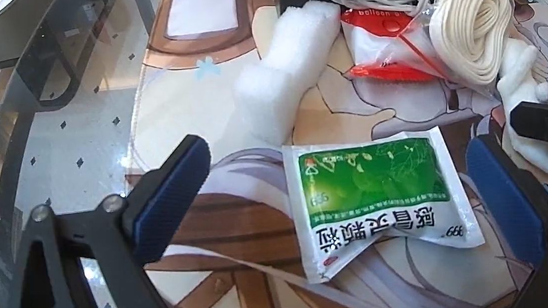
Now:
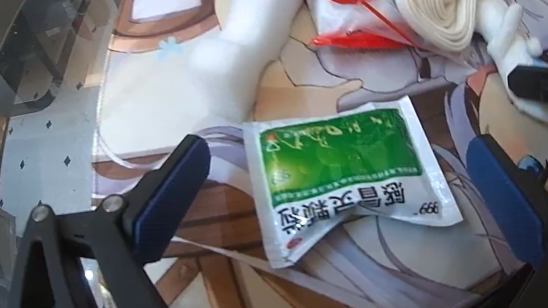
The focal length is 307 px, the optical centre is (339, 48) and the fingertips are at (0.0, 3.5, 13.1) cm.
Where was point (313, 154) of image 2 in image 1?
[349, 178]
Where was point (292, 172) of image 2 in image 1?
[330, 195]
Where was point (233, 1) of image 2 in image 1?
[277, 29]
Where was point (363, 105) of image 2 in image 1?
[396, 134]
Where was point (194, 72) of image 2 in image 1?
[240, 96]
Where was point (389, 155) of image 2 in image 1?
[420, 181]
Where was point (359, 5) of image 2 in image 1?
[395, 39]
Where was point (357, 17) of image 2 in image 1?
[393, 50]
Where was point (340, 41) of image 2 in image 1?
[377, 72]
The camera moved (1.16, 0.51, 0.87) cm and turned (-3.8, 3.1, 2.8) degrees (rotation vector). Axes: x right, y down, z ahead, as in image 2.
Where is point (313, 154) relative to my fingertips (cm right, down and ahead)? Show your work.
Same point in image 1: (349, 178)
Lens distortion: too large to triangulate
Estimated depth: about 12.5 cm
Right of the camera: about -1.1 cm
Down from the camera: about 4.5 cm
From the fingertips = (right, down, depth) - fingertips = (-1.1, 4.5, 12.5) - (0.0, 3.5, 13.1) = (-1.1, 1.0, -0.6) cm
Between the fingers? yes
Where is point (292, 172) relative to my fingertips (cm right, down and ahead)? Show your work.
Same point in image 1: (330, 195)
Lens distortion: too large to triangulate
Estimated depth: about 11.7 cm
Right of the camera: about -1.9 cm
Down from the camera: about 5.1 cm
From the fingertips = (right, down, depth) - fingertips = (-1.9, 5.1, 11.7) - (0.0, 3.5, 13.1) = (-1.9, 1.6, -1.4) cm
Between the fingers? maybe
